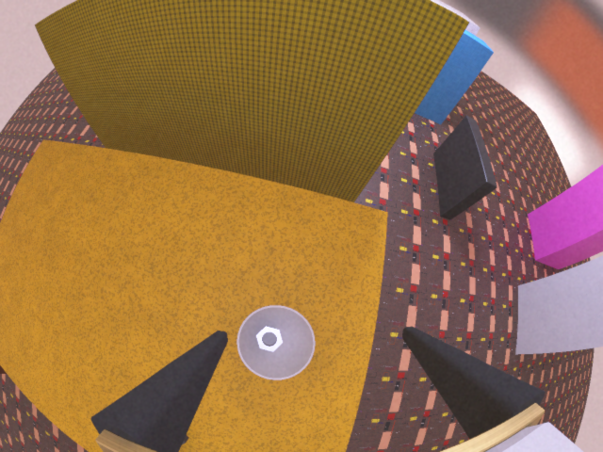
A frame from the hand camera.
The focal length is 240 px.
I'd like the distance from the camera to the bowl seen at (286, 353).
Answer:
approximately 14.4 inches
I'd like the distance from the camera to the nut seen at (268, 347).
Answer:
approximately 13.7 inches
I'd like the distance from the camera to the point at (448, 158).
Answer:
approximately 54.3 inches
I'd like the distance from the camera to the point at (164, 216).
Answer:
approximately 17.0 inches
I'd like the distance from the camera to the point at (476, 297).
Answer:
approximately 47.2 inches
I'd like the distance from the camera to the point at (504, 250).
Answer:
approximately 54.0 inches
